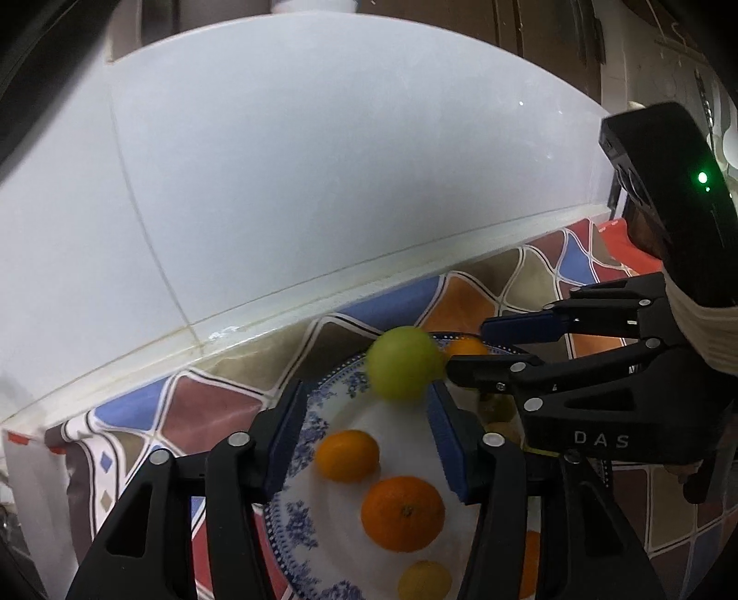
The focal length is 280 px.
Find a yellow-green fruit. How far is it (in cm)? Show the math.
Location: (403, 359)
Edges: (366, 363), (443, 363)
Apparent size = 443 − 366 = 77 px
Real size ≈ 4.4 cm
Depth = focal length × real size / apparent size = 280 × 4.4 / 77 = 16.0 cm
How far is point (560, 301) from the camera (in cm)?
13.8
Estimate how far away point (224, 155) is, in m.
0.126
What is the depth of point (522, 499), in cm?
4.9
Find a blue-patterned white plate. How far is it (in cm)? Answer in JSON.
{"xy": [324, 550], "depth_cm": 10.9}
